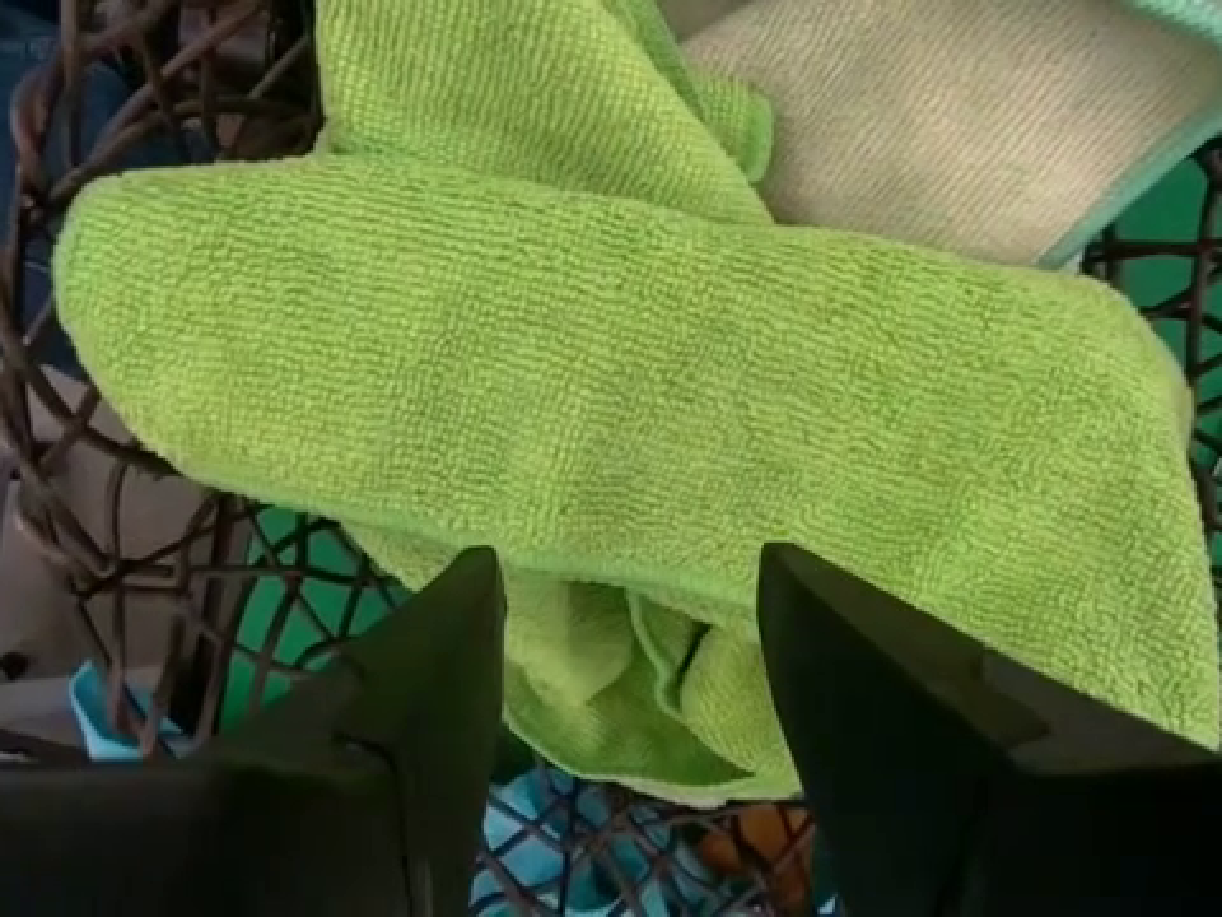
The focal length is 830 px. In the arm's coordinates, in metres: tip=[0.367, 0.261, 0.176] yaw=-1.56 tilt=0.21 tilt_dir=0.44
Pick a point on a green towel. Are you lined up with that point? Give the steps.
Green towel: at (479, 332)
Spot straight below the gripper: (623, 518)
Offset right in the picture ≈ -0.027 m
Offset up in the picture ≈ 0.033 m
Picture right, in the arm's axes = (cos(yaw), sin(yaw)) = (cos(-1.56), sin(-1.56)) = (0.011, -1.000)
Picture up, in the arm's axes = (-sin(yaw), cos(yaw)) = (1.000, 0.011)
Move = offset right * picture right + offset up * picture up = -0.027 * (0.011, -1.000) + 0.033 * (1.000, 0.011) = (0.033, 0.027) m
Target = tip + move = (0.367, 0.261) + (0.033, 0.027) = (0.400, 0.288) m
Length of the move = sqrt(0.033^2 + 0.027^2) = 0.043 m
Lined up (within 0.02 m)? 0.043 >= 0.02, so no
